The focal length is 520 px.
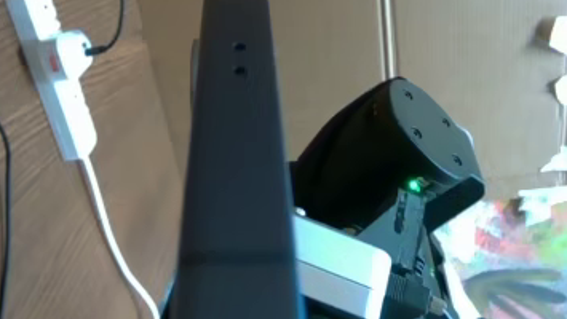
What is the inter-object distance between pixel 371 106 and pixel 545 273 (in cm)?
107.0

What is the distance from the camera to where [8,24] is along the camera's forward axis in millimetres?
534

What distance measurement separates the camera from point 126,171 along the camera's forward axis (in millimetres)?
796

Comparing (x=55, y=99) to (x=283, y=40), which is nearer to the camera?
(x=55, y=99)

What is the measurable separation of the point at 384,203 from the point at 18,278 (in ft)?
1.379

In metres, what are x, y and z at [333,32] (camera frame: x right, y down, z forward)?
(0.087, -0.227, 0.935)

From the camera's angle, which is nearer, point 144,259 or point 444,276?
point 444,276

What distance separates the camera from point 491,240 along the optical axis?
110.8 cm

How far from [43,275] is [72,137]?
0.161 meters

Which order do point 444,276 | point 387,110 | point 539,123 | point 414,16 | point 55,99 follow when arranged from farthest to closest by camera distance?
point 539,123, point 414,16, point 55,99, point 444,276, point 387,110

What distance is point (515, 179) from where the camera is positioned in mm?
1041

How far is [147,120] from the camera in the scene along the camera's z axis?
91.7cm

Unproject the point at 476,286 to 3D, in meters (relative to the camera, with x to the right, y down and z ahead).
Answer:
(0.416, 0.275, 1.160)

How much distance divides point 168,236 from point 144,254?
0.121 meters

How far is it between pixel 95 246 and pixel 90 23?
0.318 meters

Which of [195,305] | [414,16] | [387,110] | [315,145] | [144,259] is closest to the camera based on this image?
[195,305]

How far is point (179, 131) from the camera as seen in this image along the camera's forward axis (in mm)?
1034

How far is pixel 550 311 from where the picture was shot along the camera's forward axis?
1.187 m

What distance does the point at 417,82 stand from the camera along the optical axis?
0.965 metres

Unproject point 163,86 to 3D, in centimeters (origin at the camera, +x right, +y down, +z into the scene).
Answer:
(-23.4, -14.1, 99.6)

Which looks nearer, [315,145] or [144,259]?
[315,145]

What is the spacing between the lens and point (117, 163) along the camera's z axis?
30.15 inches

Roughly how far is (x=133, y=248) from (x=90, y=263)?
0.456 ft
